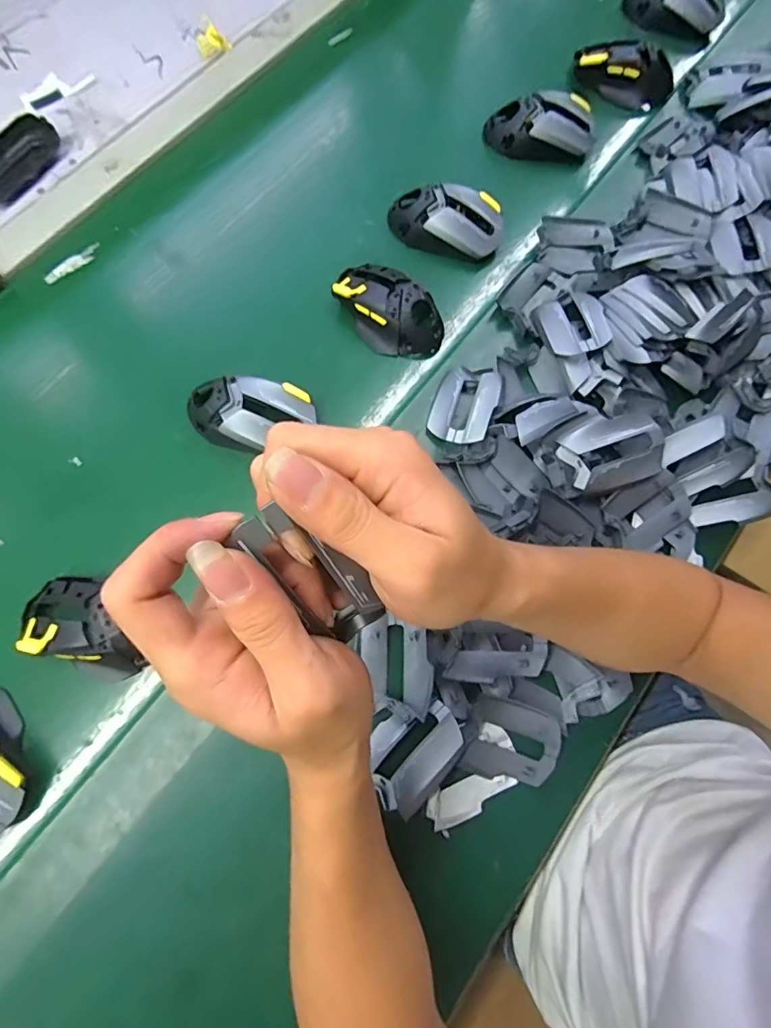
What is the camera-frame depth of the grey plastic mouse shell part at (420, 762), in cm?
36.7
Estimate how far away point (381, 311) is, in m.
0.470
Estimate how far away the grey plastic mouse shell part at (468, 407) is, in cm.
45.2
